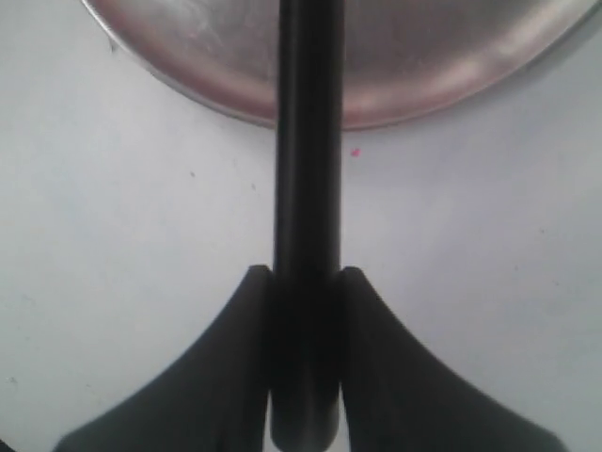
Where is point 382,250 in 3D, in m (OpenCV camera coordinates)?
(0.040, 0.023, 0.225)

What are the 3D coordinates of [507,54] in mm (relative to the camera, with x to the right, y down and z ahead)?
(87, -62, 196)

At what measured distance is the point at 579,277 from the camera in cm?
21.8

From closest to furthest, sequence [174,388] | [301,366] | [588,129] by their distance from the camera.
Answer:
1. [174,388]
2. [301,366]
3. [588,129]

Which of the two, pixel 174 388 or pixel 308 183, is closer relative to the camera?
pixel 174 388

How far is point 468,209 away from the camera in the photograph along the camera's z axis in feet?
0.71

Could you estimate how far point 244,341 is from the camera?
0.09 metres

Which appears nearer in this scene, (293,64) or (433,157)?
(293,64)

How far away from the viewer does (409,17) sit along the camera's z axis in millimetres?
201

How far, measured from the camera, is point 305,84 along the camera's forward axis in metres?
0.11

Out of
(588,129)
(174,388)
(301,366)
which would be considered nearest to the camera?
(174,388)

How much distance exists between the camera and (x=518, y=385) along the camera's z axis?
23.0cm

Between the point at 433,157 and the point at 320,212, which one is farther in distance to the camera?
the point at 433,157

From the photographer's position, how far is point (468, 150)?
21.2 cm

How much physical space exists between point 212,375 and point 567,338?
208mm

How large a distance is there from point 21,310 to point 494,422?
255 mm

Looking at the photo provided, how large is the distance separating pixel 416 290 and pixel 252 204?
9.0 cm

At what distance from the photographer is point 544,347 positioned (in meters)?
0.23

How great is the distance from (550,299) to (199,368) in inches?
7.78

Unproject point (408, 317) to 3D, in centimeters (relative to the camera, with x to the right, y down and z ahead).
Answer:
(5.4, 5.6, 22.9)

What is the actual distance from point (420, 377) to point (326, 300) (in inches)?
1.51

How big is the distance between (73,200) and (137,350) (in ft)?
0.28

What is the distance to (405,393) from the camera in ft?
0.23
